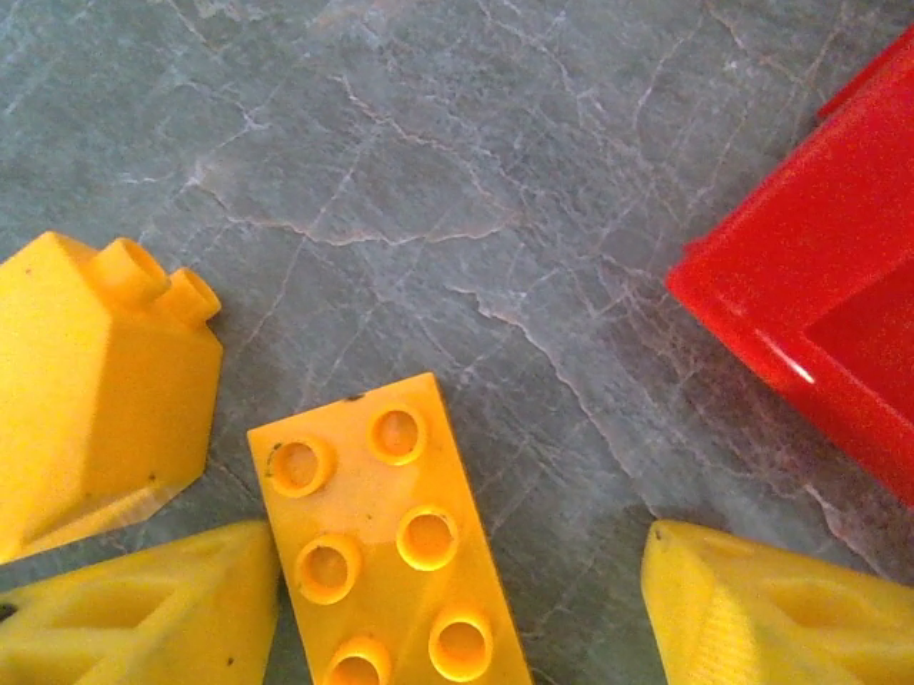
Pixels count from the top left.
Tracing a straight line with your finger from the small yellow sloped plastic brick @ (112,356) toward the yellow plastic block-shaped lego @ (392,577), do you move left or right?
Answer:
Right.
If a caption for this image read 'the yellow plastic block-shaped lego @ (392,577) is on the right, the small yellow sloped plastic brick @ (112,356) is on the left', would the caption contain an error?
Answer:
No.
